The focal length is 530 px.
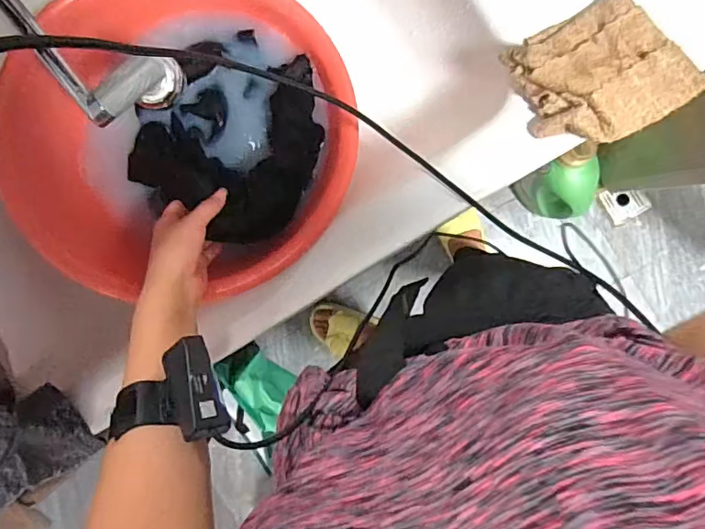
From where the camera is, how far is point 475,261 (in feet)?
2.414

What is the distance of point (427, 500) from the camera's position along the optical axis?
0.257 metres

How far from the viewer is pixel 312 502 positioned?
0.940 feet

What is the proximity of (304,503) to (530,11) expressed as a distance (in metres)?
0.475

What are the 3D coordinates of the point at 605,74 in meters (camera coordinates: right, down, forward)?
(0.223, -0.170, 0.479)

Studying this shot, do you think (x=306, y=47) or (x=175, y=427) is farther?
(x=306, y=47)

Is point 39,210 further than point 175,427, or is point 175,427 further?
point 39,210

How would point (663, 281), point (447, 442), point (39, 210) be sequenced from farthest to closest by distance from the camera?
point (663, 281), point (39, 210), point (447, 442)

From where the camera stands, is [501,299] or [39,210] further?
[501,299]

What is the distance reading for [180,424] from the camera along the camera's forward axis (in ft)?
1.207

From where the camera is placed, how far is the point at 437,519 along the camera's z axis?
245 mm

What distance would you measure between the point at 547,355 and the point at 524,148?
0.288 meters

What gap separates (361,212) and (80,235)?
0.306m

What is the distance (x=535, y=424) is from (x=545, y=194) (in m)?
1.015

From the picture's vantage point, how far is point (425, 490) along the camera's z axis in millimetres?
262

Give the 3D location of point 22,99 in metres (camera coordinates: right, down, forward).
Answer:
(-0.344, -0.172, 0.515)

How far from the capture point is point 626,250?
128.3 centimetres

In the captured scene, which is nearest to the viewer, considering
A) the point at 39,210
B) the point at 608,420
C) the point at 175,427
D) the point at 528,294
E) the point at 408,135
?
the point at 608,420

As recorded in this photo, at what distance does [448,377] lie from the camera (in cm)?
32.1

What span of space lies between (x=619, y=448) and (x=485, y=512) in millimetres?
59

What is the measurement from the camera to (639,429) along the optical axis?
0.222m

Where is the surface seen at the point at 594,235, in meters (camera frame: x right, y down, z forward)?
(0.562, -0.072, 1.281)

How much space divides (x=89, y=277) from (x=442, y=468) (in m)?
0.438
